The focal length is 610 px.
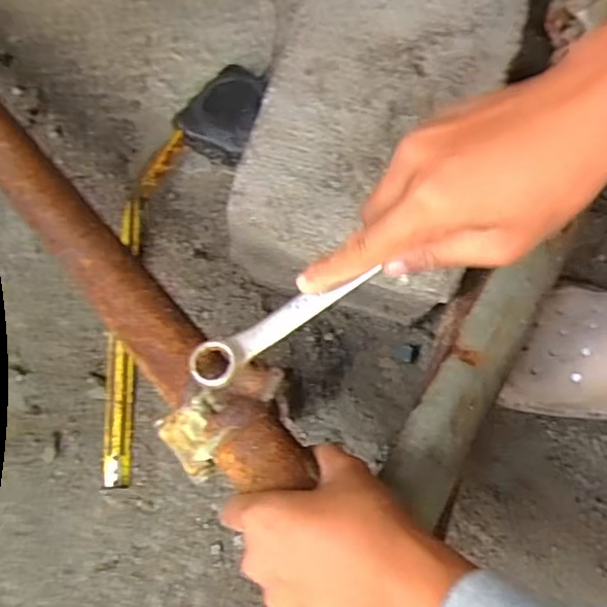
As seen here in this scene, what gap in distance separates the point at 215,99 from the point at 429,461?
0.38m

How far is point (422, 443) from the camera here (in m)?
0.40

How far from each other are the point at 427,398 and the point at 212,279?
0.24 meters

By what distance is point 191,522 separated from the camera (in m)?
0.50

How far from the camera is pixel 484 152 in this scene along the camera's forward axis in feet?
0.86

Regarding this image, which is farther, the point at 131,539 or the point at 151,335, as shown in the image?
the point at 131,539

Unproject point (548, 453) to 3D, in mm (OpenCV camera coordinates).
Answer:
(209, 127, 516)

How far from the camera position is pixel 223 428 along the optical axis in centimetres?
36.2

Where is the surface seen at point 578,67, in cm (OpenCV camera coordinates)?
(12.0, -10.3, 26.3)

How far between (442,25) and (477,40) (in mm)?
31

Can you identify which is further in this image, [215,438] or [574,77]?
[215,438]

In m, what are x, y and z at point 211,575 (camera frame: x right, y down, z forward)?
(-0.074, 0.220, 0.490)

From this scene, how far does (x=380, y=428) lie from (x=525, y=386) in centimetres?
12.5

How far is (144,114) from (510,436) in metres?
0.47

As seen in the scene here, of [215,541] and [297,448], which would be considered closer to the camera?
[297,448]

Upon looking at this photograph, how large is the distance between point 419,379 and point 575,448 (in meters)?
0.14

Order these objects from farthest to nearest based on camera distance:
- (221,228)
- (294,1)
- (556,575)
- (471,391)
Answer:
(294,1) → (221,228) → (556,575) → (471,391)

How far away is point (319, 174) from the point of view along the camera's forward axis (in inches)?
18.10

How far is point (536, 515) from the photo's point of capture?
50.3cm

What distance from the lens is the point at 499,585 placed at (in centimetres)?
24.6

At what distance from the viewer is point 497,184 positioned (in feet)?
0.87

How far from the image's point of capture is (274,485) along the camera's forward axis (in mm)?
351

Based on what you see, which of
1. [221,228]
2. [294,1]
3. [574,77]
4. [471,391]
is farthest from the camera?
[294,1]
